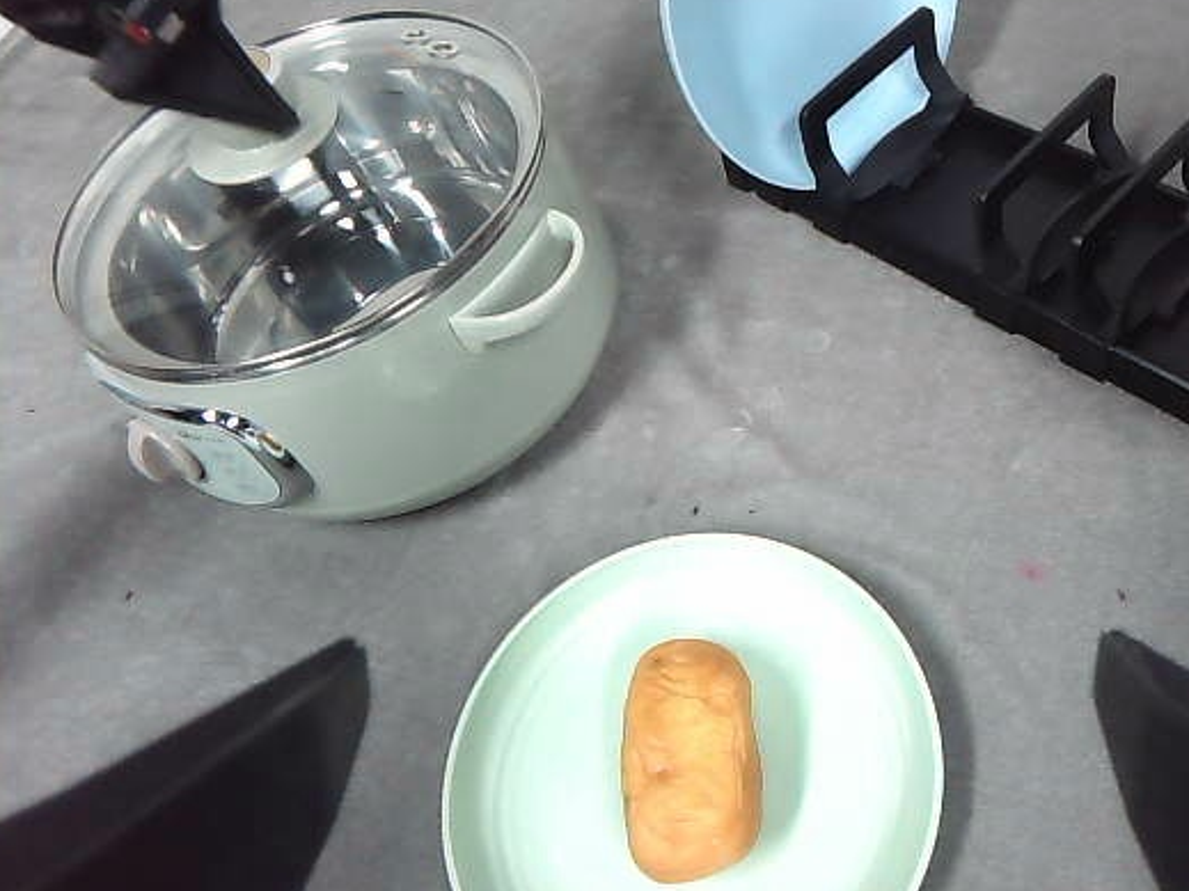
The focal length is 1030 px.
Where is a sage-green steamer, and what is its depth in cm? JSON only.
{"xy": [418, 399], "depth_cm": 45.3}
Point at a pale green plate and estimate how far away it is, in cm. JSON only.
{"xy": [848, 720], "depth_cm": 42.2}
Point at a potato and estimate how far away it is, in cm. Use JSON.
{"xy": [690, 757], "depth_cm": 38.0}
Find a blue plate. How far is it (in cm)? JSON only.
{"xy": [802, 1], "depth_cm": 56.9}
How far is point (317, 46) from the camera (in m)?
0.538
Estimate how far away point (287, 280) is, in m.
0.575
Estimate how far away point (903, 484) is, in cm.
49.1
